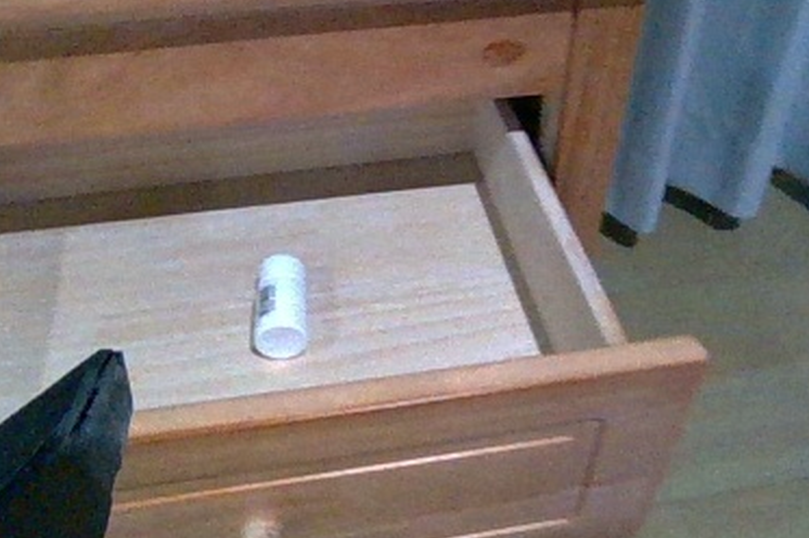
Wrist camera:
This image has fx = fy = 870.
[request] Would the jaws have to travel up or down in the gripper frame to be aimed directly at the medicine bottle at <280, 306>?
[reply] Down
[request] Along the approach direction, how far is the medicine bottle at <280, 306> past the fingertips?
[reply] 296 millimeters
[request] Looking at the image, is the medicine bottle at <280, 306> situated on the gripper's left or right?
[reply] Left
